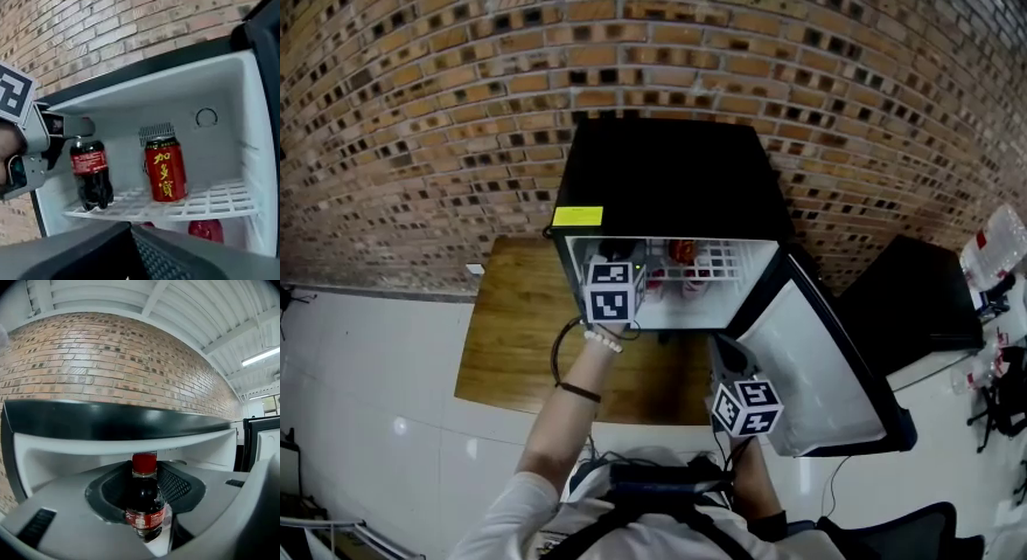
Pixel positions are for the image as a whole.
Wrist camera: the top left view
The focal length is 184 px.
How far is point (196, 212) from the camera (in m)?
0.258
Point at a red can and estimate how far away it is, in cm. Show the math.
Position in the image: (166, 169)
Opposite edges: (159, 136), (170, 202)
Size in the image = sqrt((170 - 159)**2 + (202 - 136)**2) = 67 px
Actual size ~ 11.4 cm
Depth = focal length * actual size / size in the image = 184 * 11.4 / 67 = 31.3 cm
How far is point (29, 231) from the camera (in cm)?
100.5
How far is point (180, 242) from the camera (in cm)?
8.2
